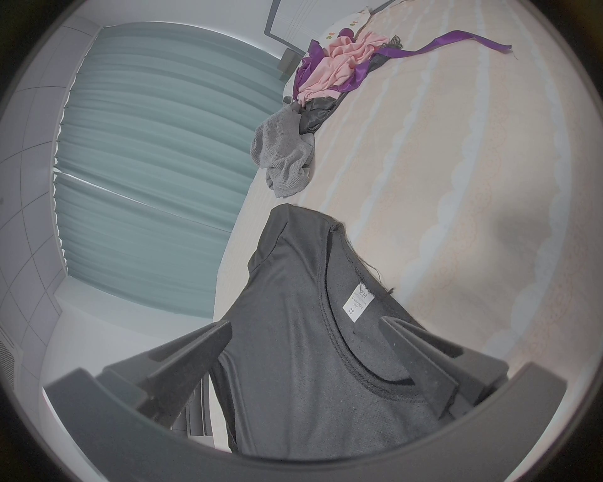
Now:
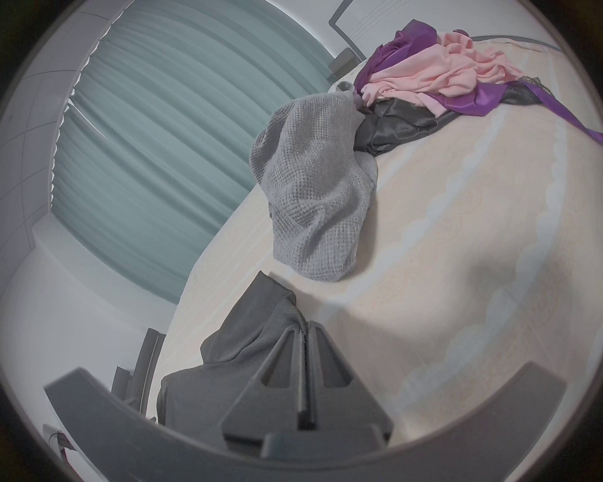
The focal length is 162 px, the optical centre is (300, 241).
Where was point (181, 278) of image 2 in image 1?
[207, 291]
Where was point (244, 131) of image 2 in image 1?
[224, 145]
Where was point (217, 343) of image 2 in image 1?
[259, 252]
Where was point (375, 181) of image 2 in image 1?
[313, 145]
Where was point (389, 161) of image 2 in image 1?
[318, 133]
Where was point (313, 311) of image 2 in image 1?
[297, 203]
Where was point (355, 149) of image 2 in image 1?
[301, 133]
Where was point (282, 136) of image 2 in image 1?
[263, 140]
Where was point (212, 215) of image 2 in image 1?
[219, 225]
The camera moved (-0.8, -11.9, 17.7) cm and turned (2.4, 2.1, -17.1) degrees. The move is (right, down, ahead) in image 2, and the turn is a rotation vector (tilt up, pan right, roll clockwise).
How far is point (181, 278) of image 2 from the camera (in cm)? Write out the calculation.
In image 1: (207, 291)
Lens distortion: too large to triangulate
Depth by eye ≈ 171.5 cm
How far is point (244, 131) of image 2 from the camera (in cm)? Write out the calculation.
In image 1: (224, 145)
Lens distortion: too large to triangulate
Depth by eye ≈ 104.9 cm
